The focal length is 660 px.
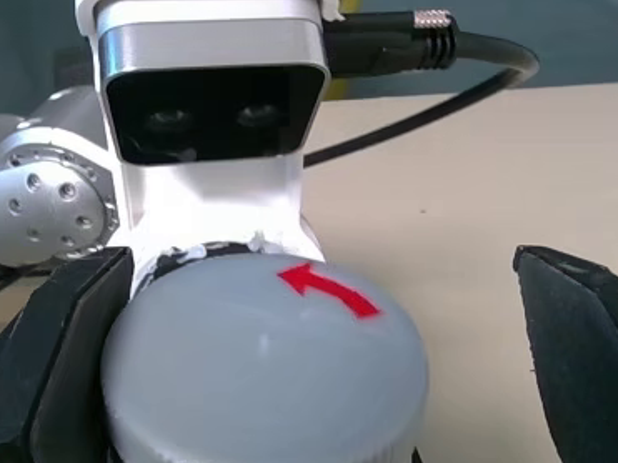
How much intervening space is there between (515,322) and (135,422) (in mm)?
345

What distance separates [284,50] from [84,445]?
0.279 ft

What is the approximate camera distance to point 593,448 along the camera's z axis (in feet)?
0.312

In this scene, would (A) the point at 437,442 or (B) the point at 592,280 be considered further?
(A) the point at 437,442

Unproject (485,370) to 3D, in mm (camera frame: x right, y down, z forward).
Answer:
(98, 77, 371)

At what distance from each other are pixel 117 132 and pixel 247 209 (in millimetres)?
42

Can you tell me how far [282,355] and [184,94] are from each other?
2.53 inches

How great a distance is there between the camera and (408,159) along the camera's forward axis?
586 mm

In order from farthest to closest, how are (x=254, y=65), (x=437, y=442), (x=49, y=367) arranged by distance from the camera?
1. (x=437, y=442)
2. (x=254, y=65)
3. (x=49, y=367)

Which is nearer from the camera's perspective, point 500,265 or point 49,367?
point 49,367

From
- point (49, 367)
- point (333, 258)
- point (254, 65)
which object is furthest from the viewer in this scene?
point (333, 258)

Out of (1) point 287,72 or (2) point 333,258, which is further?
(2) point 333,258

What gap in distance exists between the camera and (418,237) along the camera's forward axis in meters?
0.484

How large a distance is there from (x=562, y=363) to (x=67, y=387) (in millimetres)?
76

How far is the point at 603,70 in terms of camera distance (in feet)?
4.456

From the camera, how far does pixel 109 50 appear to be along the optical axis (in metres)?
0.131

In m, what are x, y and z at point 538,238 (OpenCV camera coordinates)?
(0.162, 0.005, 0.475)

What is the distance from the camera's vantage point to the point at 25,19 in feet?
3.671

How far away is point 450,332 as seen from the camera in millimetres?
398

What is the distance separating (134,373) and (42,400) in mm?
20

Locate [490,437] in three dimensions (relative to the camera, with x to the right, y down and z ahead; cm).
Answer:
(9.0, 10.3, 33.4)

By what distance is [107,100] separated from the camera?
0.444 feet

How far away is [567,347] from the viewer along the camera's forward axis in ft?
0.347
